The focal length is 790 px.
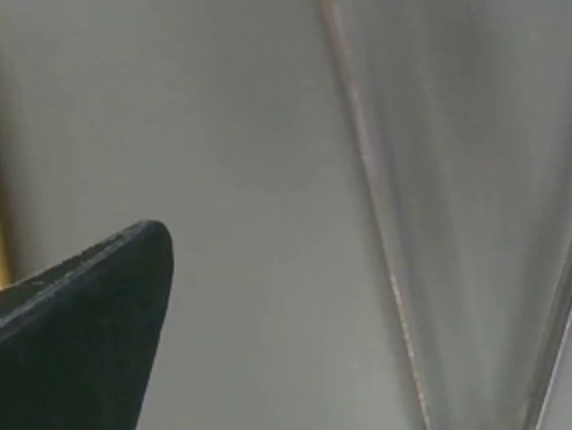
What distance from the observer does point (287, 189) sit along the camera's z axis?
229 millimetres

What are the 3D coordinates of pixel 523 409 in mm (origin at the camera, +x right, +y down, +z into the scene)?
(70, 58, 231)

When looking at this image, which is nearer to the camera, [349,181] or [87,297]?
[87,297]

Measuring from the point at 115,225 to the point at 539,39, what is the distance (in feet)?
0.438

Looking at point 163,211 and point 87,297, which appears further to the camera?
point 163,211

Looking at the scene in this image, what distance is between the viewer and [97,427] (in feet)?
0.407

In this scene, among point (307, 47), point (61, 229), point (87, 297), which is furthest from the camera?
point (61, 229)

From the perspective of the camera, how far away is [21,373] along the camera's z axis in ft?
0.332

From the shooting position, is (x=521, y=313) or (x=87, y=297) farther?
(x=521, y=313)

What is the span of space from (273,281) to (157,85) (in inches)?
2.58

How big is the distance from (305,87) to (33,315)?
0.432 feet

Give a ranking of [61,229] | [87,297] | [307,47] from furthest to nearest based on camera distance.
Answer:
[61,229] > [307,47] > [87,297]

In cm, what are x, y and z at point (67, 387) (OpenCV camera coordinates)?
(-2.9, 2.3, 11.4)

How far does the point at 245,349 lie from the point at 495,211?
0.085 m

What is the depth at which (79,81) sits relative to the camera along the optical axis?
23.4 cm

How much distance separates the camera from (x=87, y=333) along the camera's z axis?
11.9cm

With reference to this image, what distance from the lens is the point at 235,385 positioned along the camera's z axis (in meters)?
0.247

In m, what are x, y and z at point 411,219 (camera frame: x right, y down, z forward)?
(0.036, 0.001, 0.224)

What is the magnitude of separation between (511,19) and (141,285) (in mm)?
126

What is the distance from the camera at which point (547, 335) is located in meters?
0.225

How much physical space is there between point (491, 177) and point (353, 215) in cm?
4.1

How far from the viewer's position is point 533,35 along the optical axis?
0.674 feet

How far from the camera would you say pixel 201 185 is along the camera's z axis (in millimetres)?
234
